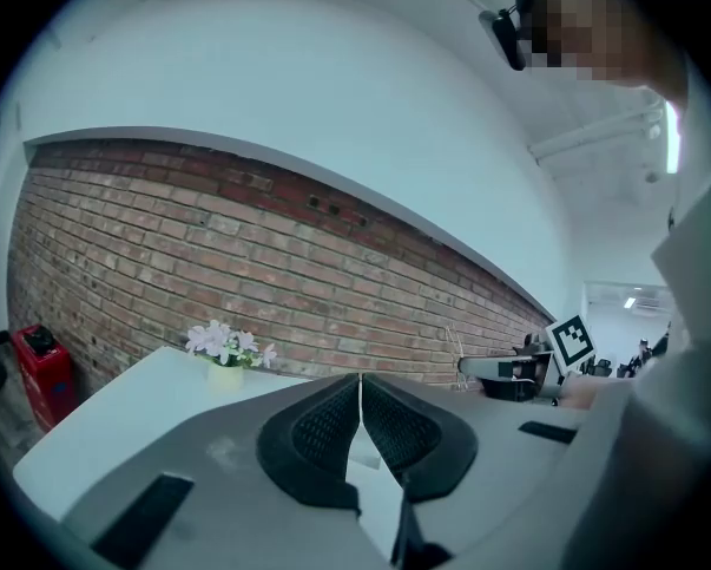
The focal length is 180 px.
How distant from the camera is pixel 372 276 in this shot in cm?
66.3

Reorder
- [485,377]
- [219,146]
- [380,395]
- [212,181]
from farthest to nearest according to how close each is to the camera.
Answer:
[212,181], [219,146], [485,377], [380,395]

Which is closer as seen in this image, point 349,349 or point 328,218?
point 328,218

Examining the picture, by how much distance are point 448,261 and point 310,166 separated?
71.3cm

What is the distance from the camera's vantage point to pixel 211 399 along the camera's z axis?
1.063 feet

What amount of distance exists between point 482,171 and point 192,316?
1.364 metres

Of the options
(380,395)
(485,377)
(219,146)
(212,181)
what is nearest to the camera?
(380,395)

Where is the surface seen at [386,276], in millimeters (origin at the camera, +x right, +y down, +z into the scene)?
(119, -32, 684)

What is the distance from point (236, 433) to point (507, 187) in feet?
4.457

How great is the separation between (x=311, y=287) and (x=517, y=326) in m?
1.610

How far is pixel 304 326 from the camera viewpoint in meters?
0.586

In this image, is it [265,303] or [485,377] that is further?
[265,303]

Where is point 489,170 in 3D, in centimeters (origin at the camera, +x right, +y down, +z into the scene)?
(71.1, -61.0, 71.3)

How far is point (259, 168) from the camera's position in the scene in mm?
498

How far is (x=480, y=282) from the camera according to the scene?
0.902 m

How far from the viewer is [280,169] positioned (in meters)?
0.522

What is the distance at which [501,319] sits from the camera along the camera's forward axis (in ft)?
3.363

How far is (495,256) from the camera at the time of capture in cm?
74.2

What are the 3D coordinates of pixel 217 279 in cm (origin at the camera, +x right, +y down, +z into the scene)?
(-43.7, -2.0, 48.1)

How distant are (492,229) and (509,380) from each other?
821 mm

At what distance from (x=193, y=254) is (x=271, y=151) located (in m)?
0.395

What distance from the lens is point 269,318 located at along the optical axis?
545 mm
